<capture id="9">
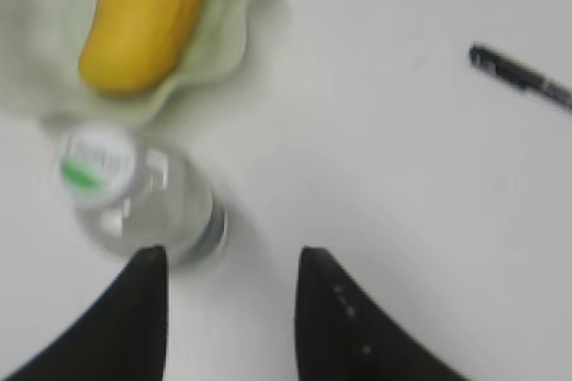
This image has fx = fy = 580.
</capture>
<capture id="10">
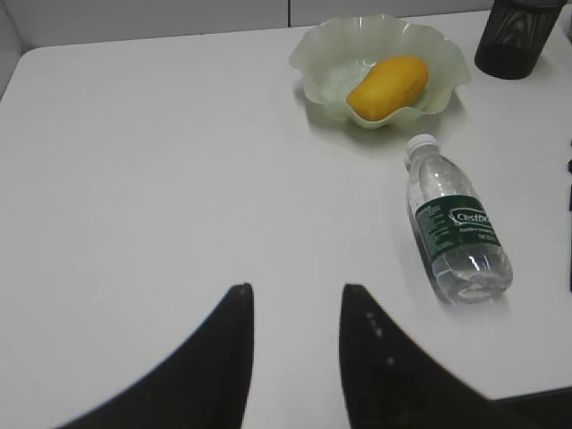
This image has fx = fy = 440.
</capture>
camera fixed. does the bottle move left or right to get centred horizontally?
Left
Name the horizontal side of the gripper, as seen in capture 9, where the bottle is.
Left
